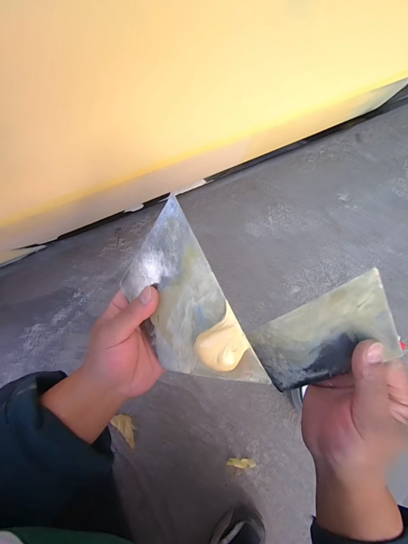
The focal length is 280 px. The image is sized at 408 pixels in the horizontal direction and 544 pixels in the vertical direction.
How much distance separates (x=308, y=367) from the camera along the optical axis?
266 millimetres

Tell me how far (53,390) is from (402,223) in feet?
3.202

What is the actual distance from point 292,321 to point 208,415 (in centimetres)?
52.7

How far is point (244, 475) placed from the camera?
63.5 cm

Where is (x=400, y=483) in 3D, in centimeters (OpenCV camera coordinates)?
(43.9, 47.3, 63.5)

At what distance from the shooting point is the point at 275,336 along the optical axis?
0.886ft

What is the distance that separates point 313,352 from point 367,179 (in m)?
0.868

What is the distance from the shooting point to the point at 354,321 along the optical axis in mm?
228

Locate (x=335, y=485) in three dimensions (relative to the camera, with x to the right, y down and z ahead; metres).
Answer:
(0.113, 0.184, 0.245)

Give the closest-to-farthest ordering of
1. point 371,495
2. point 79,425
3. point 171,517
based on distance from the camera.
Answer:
point 371,495 → point 79,425 → point 171,517

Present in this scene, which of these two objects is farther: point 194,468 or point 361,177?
point 361,177

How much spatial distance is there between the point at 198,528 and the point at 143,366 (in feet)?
1.770

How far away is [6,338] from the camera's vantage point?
2.425 feet

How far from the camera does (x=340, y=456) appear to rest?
22.2cm

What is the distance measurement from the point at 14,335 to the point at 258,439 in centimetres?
66.5

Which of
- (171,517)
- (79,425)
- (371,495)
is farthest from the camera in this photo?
(171,517)

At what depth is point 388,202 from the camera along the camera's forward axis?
88.5cm

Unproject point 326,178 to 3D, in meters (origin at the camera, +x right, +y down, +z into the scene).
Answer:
(0.394, -0.299, 0.911)

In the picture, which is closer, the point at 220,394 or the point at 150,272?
the point at 150,272

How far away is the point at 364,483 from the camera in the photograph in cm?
22.7

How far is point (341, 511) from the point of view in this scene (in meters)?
0.243

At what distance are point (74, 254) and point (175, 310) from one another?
25.39 inches

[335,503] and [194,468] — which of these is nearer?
[335,503]
